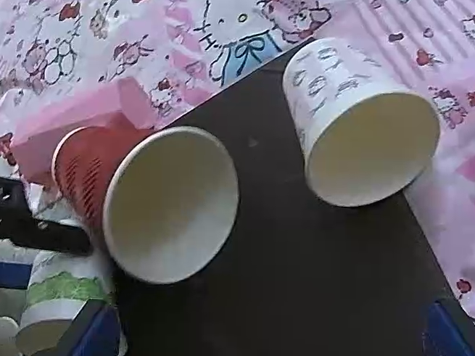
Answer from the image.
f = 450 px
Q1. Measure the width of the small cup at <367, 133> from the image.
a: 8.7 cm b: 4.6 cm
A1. a

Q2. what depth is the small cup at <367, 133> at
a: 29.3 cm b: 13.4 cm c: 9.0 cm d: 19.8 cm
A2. d

